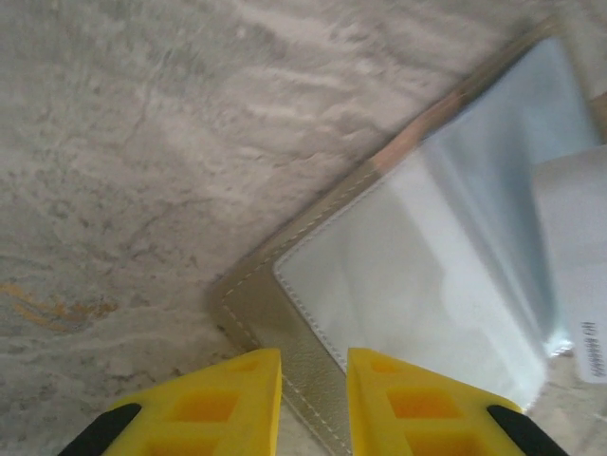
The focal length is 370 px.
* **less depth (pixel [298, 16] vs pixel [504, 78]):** Pixel [298, 16]
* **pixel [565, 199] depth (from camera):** 12 cm
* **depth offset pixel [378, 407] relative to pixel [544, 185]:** -6 cm
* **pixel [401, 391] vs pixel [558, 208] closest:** Pixel [401, 391]
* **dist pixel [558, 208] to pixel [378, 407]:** 10 cm
